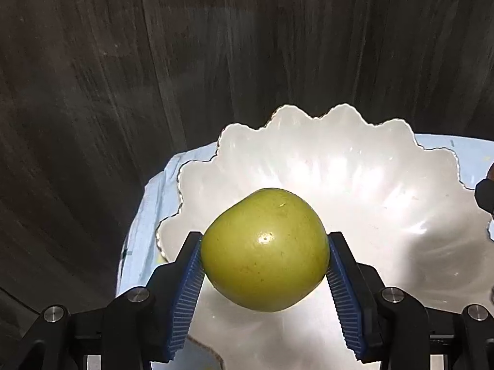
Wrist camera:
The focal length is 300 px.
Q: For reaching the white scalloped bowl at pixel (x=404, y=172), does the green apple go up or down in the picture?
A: Up.
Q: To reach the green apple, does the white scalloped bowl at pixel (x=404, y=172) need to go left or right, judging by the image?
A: Left.
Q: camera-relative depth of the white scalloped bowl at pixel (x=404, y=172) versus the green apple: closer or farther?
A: Farther.
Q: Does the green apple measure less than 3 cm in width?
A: No.
